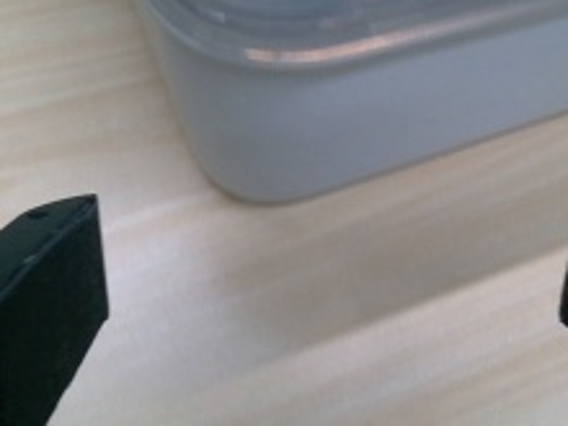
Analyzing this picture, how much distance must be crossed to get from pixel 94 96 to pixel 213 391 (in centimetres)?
12.9

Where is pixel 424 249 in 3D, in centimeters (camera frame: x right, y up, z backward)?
(5.0, -1.3, -19.6)

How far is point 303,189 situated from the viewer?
0.195 meters

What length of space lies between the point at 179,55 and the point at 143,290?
0.082 metres

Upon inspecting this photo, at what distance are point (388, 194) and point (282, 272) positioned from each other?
0.050 metres

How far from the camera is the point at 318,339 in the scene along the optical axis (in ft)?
0.589

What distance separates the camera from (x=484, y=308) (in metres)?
0.186

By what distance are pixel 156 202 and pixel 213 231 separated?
0.024 metres

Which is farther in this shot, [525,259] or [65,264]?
[525,259]

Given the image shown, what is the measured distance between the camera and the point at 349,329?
18.1 cm

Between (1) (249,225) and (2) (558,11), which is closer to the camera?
(2) (558,11)

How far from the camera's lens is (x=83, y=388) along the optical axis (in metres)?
0.171

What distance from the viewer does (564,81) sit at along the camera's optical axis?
0.196 meters

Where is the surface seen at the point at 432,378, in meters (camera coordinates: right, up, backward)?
(0.047, -0.052, -0.174)

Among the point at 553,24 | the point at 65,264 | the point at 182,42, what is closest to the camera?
the point at 65,264

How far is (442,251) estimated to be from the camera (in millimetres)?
196

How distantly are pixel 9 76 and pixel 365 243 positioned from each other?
161mm

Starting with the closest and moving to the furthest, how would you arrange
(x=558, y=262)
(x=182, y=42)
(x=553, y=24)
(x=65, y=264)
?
(x=65, y=264), (x=182, y=42), (x=553, y=24), (x=558, y=262)

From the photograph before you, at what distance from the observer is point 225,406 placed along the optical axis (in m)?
0.169

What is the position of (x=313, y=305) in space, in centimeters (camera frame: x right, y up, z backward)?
(1.0, -3.1, -18.5)

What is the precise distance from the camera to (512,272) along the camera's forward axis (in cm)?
19.2

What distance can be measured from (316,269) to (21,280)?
127 mm

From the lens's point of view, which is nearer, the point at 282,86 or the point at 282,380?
the point at 282,86
